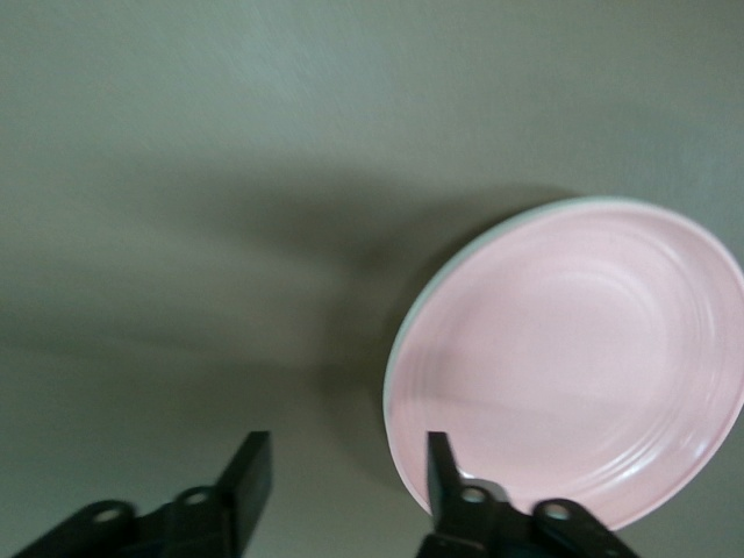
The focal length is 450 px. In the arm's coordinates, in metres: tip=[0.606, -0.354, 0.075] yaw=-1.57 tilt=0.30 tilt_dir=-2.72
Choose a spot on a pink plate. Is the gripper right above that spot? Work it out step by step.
Pink plate: at (581, 360)
Where the gripper would land: (336, 347)
Gap right in the picture ≈ 0.134 m
Gap up in the picture ≈ -0.014 m
Picture right, in the arm's axes = (cos(yaw), sin(yaw)) = (cos(-1.57), sin(-1.57)) = (0.001, -1.000)
Picture up, in the arm's axes = (-sin(yaw), cos(yaw)) = (1.000, 0.001)
Move = gap right * picture right + gap up * picture up = 0.134 * (0.001, -1.000) + (-0.014) * (1.000, 0.001) = (-0.014, -0.134) m
New position = tip + move = (0.606, -0.354) + (-0.014, -0.134) = (0.592, -0.488) m
Length of the move = sqrt((-0.014)^2 + (-0.134)^2) = 0.135 m
Lined up (within 0.02 m)? 0.135 >= 0.02, so no
